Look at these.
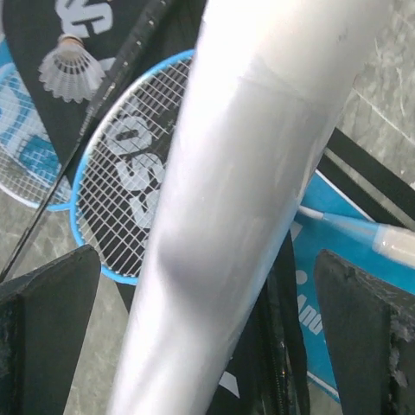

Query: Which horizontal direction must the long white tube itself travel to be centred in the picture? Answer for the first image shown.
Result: Left
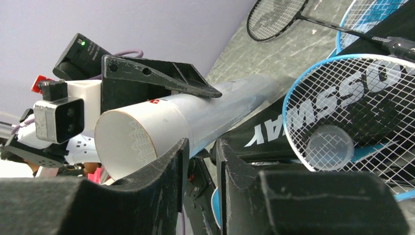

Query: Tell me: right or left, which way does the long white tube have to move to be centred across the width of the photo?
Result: Right
